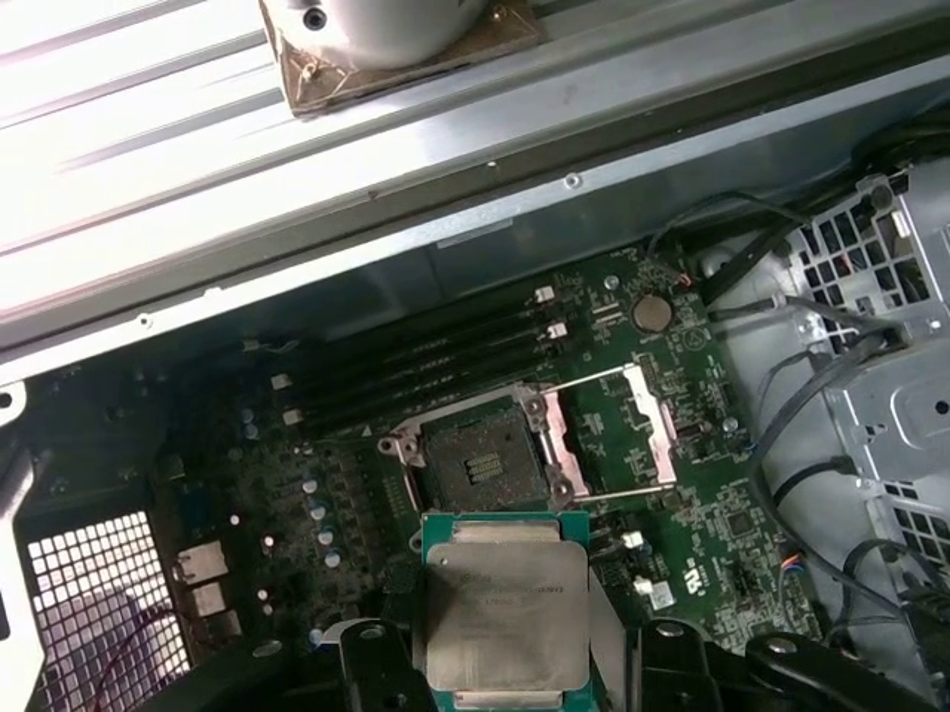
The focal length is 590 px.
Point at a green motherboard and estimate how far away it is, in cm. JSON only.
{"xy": [288, 478], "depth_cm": 32.3}
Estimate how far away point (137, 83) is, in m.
0.363
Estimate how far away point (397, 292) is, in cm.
27.8
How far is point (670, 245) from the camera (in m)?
0.326
